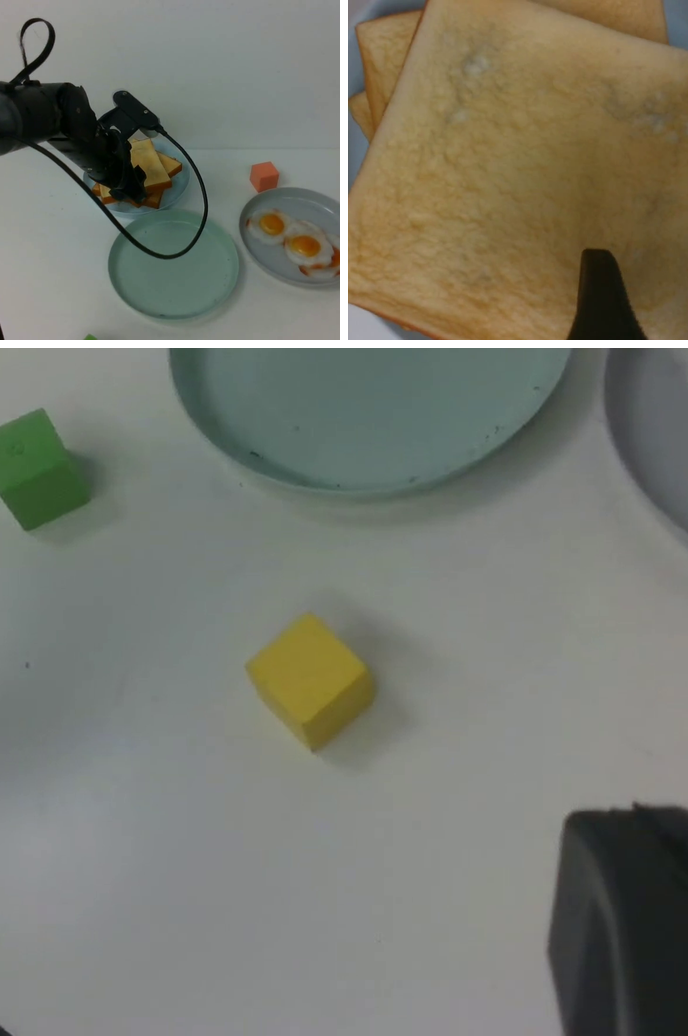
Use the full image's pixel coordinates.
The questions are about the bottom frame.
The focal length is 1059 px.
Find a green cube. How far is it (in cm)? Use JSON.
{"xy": [30, 469], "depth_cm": 47.5}
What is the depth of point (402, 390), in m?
0.49
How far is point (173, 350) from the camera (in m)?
0.51
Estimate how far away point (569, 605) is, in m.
0.44
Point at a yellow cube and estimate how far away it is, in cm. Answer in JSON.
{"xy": [311, 678], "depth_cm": 40.9}
